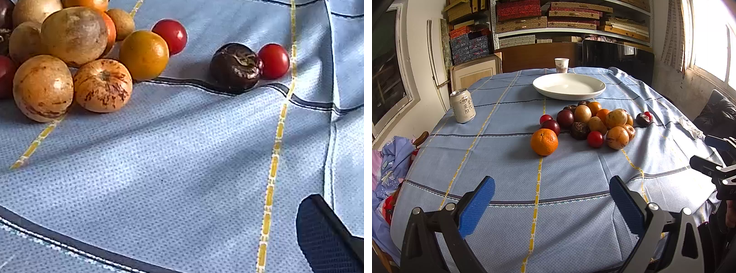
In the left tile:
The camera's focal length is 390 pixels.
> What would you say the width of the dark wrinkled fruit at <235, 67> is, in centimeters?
~4.0 centimeters
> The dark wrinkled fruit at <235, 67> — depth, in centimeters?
~28.2 centimeters
